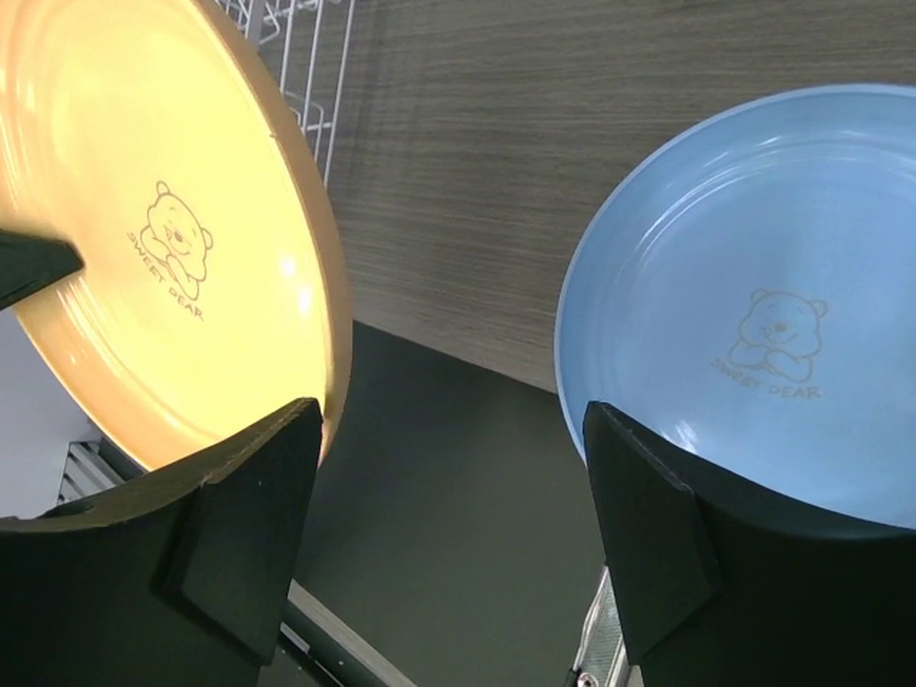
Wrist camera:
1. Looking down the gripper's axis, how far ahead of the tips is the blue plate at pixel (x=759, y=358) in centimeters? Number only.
6.9
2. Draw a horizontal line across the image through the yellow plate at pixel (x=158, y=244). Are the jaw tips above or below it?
below
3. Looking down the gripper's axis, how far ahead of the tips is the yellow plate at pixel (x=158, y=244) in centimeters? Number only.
8.1
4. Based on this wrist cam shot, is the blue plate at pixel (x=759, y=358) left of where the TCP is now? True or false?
false
